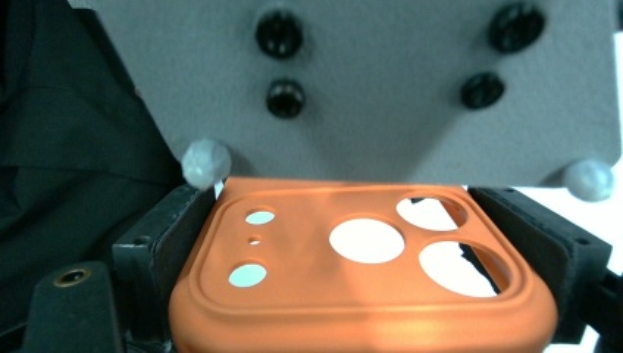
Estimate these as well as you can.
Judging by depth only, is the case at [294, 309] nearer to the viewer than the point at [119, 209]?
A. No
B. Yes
B

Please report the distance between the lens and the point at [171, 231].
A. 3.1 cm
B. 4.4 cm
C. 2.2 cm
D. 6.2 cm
D

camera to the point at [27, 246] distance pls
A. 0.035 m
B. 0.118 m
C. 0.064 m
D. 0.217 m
D

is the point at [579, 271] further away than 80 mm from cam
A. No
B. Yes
A

